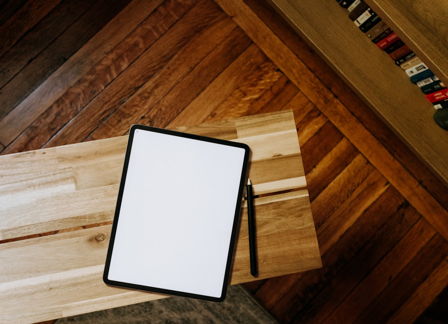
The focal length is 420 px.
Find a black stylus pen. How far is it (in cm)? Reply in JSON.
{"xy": [251, 229], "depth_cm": 71.9}
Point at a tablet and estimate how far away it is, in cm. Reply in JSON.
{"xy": [177, 213], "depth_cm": 70.3}
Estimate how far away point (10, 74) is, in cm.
107.7
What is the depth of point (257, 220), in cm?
73.3
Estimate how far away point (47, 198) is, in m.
0.70
